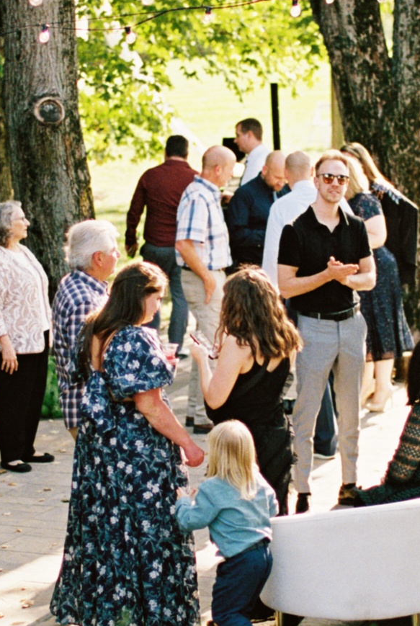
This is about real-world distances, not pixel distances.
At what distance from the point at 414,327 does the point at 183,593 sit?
6641mm

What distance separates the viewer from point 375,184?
10.2m

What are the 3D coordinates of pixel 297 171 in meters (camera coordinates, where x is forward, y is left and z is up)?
(9.44, -0.60, 0.97)

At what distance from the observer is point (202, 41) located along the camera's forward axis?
18.3 metres

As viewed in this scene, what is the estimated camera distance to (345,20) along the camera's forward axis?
12.9 meters

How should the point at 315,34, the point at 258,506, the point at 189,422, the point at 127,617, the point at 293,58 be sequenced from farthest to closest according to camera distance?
the point at 293,58 → the point at 315,34 → the point at 189,422 → the point at 258,506 → the point at 127,617

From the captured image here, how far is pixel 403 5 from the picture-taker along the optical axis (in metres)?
12.4

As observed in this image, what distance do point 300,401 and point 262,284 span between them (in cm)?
182

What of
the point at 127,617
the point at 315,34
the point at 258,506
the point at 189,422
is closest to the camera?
the point at 127,617

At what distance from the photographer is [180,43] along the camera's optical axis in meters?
18.0

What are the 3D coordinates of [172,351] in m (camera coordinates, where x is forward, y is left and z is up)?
(6.52, 0.18, -0.18)

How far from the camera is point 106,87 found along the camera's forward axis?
17187 millimetres

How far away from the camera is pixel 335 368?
8.04 meters

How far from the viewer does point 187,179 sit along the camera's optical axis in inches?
450

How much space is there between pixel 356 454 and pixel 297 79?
44.0 ft

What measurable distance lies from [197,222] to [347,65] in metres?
3.96

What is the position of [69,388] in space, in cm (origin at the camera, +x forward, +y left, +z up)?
(682, 70, -38)

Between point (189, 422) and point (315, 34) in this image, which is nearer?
point (189, 422)

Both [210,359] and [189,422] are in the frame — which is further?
[189,422]

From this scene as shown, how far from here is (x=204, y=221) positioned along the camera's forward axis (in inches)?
380

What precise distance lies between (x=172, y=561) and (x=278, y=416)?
891 mm

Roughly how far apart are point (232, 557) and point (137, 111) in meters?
12.7

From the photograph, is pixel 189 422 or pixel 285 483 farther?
pixel 189 422
